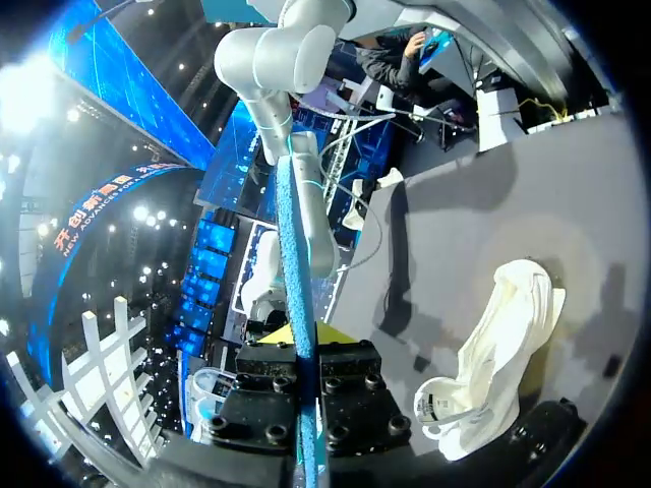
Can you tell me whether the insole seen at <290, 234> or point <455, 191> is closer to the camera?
insole seen at <290, 234>

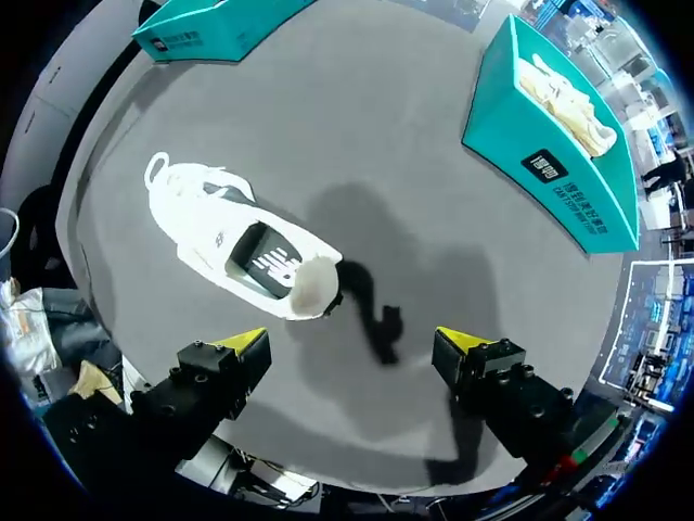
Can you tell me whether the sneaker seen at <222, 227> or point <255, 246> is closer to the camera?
sneaker seen at <222, 227>

